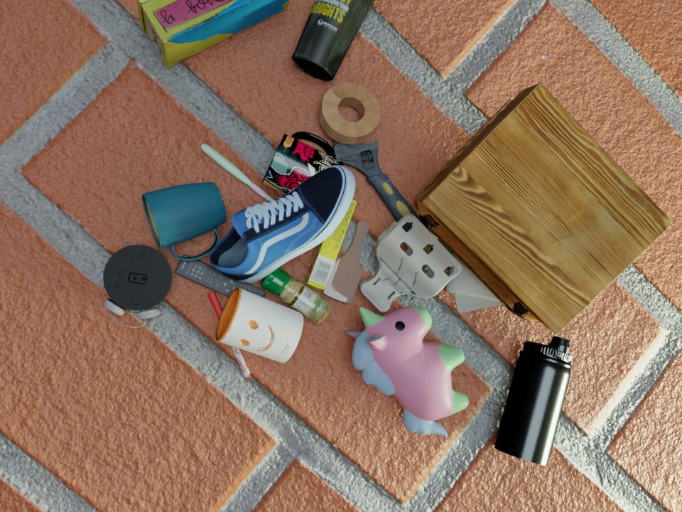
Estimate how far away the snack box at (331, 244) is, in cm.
101.0
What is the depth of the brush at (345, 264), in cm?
103.1
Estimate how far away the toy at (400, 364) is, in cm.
99.8
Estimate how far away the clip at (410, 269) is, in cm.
103.1
